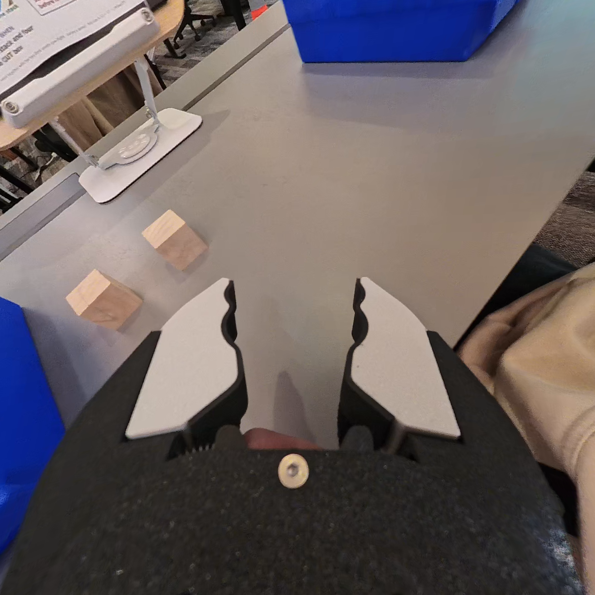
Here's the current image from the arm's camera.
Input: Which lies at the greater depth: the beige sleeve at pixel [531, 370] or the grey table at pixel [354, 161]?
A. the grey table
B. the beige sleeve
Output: A
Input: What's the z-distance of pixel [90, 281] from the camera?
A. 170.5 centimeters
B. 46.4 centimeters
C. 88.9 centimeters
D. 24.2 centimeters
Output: D
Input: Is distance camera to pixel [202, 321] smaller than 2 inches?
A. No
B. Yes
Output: A
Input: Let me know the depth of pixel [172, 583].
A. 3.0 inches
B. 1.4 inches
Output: B
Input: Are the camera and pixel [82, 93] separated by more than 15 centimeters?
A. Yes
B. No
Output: A
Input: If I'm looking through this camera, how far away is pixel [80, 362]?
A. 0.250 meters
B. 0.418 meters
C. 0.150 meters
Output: A
